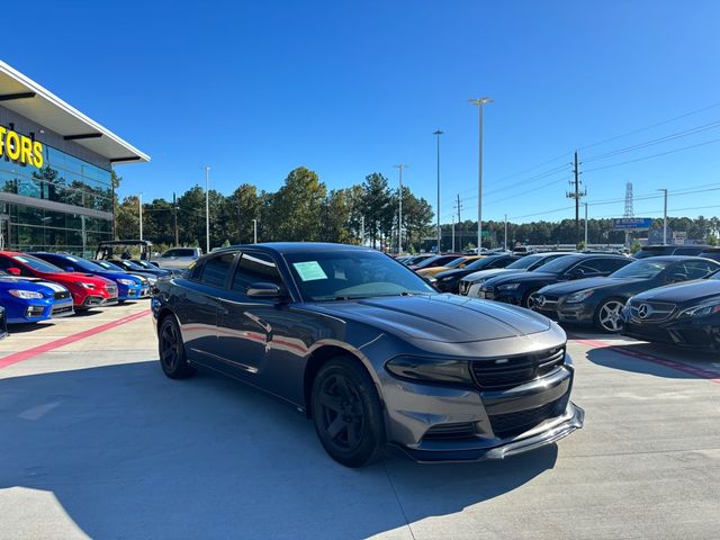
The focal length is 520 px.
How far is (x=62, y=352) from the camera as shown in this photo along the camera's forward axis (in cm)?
775

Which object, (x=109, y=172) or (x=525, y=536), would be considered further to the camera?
(x=109, y=172)

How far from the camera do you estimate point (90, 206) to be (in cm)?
3353

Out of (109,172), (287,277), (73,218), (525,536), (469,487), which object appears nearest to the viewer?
(525,536)

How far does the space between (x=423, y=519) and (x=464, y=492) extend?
16.4 inches

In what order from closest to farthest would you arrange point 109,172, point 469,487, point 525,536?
point 525,536 → point 469,487 → point 109,172

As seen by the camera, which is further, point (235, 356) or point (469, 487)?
point (235, 356)

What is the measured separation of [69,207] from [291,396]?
3135cm

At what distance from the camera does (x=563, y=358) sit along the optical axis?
11.9 feet

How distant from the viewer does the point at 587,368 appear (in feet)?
21.4

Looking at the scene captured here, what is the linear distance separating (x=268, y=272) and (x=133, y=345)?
4831 millimetres

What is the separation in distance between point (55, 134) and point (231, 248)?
29716mm

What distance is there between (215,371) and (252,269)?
112 centimetres

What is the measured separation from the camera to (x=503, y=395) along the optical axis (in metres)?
3.12

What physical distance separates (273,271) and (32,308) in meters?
7.15

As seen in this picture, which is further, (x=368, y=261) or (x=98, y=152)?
(x=98, y=152)

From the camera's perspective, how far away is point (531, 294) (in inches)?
437

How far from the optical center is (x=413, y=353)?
3.12 m

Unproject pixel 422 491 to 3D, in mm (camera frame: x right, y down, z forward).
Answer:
(390, 1382, 3230)

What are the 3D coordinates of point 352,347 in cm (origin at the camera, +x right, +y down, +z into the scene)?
(-5, 51, 339)

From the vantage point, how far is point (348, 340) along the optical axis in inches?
136

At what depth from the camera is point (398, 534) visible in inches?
108

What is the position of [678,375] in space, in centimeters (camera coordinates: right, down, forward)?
(378, 125, 612)
